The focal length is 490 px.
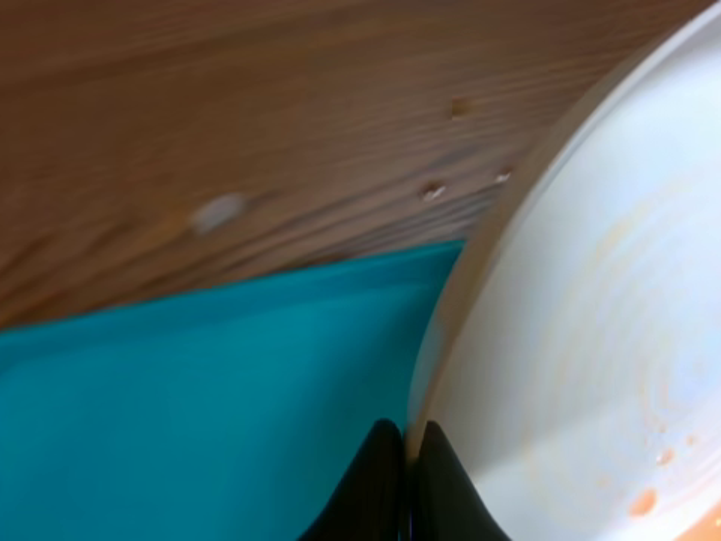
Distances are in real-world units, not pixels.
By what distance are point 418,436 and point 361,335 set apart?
16.9cm

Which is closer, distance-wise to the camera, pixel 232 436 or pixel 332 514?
pixel 332 514

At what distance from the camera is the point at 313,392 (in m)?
0.254

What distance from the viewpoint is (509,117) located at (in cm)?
25.8

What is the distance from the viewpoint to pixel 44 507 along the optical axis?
0.261m

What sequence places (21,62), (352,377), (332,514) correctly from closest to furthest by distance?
1. (332,514)
2. (352,377)
3. (21,62)

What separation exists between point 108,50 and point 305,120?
0.386 ft

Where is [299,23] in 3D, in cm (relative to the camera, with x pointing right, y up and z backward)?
(-3.3, 13.7, -27.4)

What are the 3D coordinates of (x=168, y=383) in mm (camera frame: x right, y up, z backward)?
(-98, -59, -261)

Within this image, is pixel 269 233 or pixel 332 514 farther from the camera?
pixel 269 233

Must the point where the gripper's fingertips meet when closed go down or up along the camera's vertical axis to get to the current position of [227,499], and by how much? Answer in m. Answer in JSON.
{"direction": "down", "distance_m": 0.082}

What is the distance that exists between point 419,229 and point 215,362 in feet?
0.416

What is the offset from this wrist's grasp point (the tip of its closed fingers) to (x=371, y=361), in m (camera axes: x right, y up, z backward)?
(-0.002, -0.013, -0.158)

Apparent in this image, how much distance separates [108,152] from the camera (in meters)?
0.278

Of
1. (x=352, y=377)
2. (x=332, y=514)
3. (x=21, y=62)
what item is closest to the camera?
(x=332, y=514)

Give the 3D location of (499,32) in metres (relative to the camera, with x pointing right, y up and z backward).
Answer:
(0.077, 0.131, -0.262)

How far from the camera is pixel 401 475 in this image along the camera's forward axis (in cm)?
8.1

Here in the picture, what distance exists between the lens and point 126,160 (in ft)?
0.907

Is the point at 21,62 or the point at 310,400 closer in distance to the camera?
the point at 310,400

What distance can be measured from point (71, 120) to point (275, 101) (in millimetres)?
113

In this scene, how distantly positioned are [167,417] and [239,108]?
6.58 inches

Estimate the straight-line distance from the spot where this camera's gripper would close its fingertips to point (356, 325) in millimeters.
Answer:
160

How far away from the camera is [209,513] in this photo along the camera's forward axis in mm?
253

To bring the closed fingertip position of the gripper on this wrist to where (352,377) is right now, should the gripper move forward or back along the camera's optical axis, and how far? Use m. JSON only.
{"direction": "forward", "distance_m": 0.158}

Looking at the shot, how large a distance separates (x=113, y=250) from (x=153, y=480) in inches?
4.78

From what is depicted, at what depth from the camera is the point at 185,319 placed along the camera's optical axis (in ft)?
0.849

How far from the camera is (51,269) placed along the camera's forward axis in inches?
10.83
